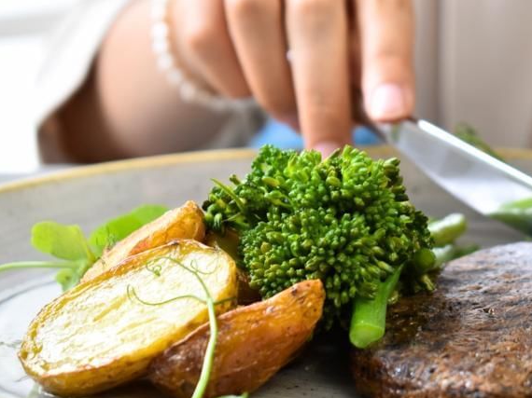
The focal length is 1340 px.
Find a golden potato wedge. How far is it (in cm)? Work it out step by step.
Location: (122, 321)
Edge pixels: (27, 373), (231, 259)
Apparent span = √((231 − 27)² + (373 − 259)²) = 234 px
Actual span ≈ 5.7 cm
Distance from the camera = focal length × actual span / apparent span = 1340 × 5.7 / 234 = 32.6 cm
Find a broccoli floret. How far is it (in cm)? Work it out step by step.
Location: (323, 224)
Edge pixels: (205, 201), (431, 244)
Apparent span = √((431 − 205)² + (244 − 201)²) = 230 px
Actual span ≈ 5.9 cm
Distance from the camera = focal length × actual span / apparent span = 1340 × 5.9 / 230 = 34.4 cm
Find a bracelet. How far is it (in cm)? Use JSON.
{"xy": [165, 45], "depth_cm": 57.9}
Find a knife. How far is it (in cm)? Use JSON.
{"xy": [500, 185], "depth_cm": 41.8}
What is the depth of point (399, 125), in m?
0.452
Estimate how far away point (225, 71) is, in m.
0.532
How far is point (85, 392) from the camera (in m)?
0.318
